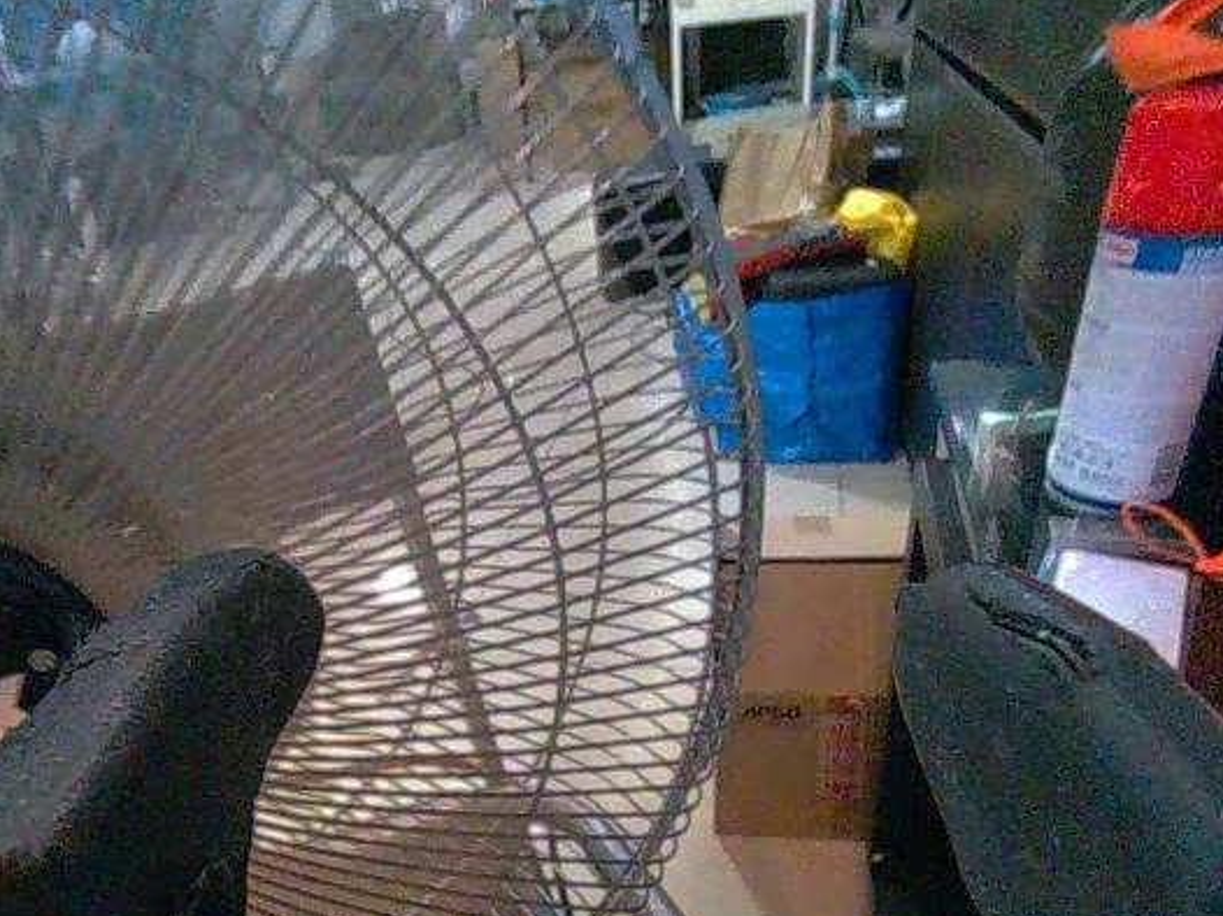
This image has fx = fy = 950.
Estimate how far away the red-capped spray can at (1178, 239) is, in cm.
44.0
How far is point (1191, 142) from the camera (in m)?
0.406
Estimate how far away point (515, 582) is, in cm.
25.6
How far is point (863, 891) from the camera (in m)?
0.982
